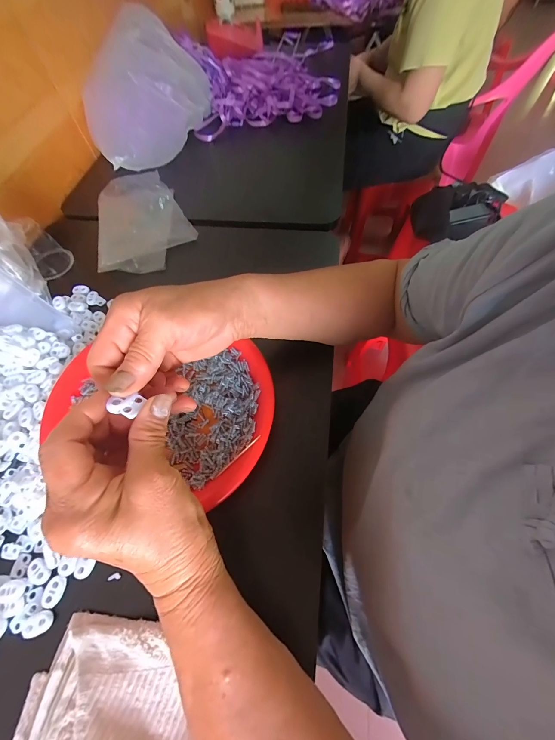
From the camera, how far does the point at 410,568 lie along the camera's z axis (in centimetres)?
21.1

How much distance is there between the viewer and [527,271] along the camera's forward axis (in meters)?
0.19

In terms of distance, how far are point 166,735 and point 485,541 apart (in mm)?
249

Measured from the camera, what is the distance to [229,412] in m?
0.30

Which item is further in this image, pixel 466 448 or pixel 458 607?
pixel 466 448

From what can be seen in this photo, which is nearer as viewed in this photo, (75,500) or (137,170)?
(75,500)

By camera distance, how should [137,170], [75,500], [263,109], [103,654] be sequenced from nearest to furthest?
[75,500]
[103,654]
[137,170]
[263,109]

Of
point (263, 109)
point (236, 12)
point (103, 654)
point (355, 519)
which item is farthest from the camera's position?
point (236, 12)

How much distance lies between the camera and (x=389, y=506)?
249 millimetres

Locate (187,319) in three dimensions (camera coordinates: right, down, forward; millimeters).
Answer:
(-65, -36, 209)

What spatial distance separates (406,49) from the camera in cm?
76.7

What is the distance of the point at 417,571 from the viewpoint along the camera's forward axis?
204 millimetres

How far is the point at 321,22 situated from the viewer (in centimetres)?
101.1

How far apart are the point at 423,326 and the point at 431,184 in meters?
1.06

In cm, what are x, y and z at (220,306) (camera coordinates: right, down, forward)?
(-4.6, -5.1, 22.9)

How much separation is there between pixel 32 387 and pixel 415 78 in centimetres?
108.3

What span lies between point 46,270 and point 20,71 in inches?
12.35

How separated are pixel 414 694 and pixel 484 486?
0.523 ft

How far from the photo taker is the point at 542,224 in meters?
0.18

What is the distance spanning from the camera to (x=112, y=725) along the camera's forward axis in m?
0.20

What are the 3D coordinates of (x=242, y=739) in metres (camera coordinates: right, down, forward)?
(-0.018, 0.196, 0.153)

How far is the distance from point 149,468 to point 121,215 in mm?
463

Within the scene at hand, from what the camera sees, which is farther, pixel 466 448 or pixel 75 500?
pixel 466 448
